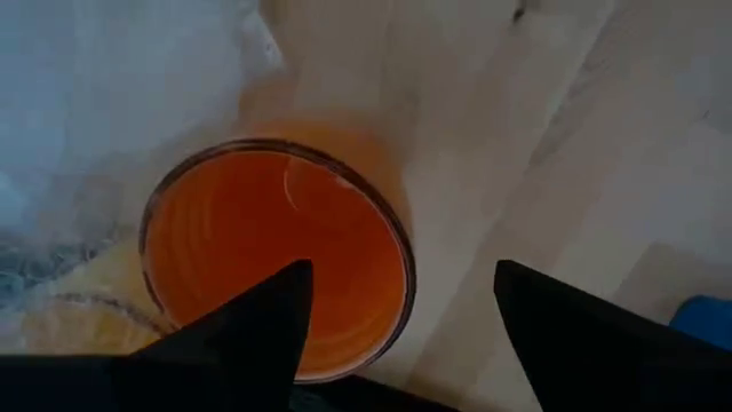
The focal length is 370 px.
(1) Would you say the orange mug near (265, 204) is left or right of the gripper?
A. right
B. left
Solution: B. left
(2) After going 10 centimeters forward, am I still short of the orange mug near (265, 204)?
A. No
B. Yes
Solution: A. No
